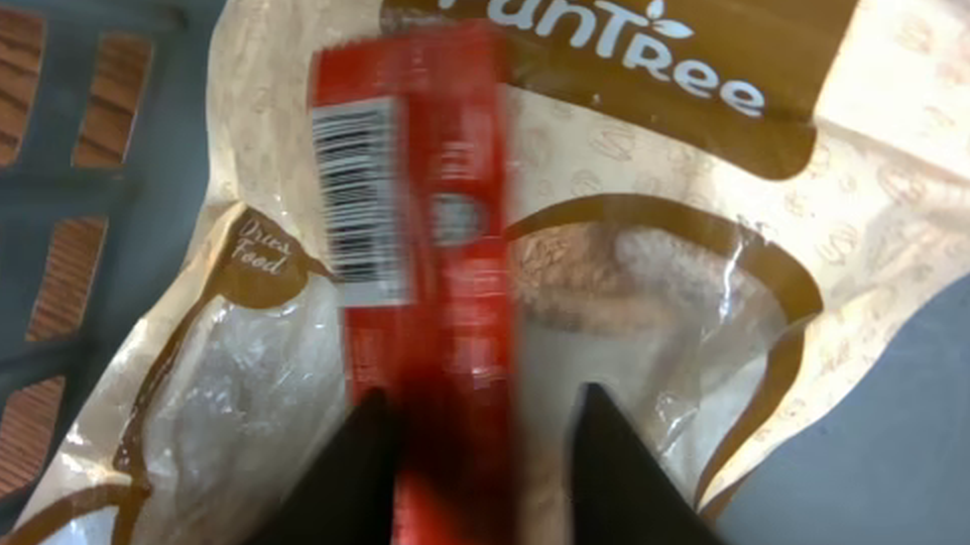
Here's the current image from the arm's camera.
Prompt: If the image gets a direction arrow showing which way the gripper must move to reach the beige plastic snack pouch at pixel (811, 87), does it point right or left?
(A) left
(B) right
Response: (B) right

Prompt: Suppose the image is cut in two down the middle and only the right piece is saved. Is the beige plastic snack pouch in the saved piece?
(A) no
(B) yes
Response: (B) yes

